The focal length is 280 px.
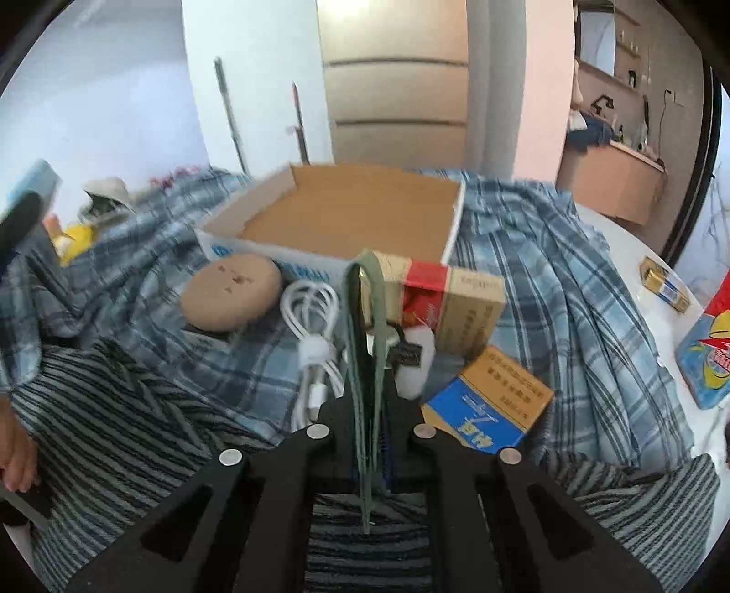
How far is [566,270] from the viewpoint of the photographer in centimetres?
21.2

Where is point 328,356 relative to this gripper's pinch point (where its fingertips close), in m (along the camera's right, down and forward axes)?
(-0.023, -0.005, 0.038)

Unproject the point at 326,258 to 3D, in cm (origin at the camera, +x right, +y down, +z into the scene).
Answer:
(-2.6, -3.2, 19.5)

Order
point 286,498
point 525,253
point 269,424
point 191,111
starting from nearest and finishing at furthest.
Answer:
point 286,498, point 269,424, point 525,253, point 191,111

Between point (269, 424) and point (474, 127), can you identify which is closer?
point (269, 424)

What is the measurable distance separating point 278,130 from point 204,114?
1.754 feet

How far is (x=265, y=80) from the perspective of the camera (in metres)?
1.101

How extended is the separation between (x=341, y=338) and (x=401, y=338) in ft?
0.171

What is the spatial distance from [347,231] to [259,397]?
189 mm

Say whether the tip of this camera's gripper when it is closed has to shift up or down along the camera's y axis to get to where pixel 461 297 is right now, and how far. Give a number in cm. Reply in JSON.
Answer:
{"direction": "up", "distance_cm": 4.0}

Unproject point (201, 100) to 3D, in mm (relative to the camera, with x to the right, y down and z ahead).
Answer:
(-984, -1241, 1148)

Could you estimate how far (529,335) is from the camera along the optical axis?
18.6cm

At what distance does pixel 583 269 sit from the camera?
0.644 feet

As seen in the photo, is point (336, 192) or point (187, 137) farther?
point (187, 137)

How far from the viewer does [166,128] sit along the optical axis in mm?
2042

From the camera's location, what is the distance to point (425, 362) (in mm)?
147

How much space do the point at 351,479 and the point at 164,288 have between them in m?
0.281

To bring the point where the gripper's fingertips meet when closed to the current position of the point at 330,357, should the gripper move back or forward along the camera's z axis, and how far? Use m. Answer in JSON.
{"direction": "forward", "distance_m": 0.039}

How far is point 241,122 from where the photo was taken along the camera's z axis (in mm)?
1287

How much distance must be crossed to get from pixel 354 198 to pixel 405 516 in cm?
33.3

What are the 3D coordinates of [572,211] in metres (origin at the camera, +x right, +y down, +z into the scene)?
(0.293, -0.131, 0.297)

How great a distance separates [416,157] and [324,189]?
30.28 inches

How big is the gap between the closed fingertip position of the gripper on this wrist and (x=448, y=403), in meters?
0.048

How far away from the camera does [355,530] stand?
0.090 metres

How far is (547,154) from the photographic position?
2.985 ft

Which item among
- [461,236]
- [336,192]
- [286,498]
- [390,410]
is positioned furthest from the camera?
[336,192]

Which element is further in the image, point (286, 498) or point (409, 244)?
point (409, 244)
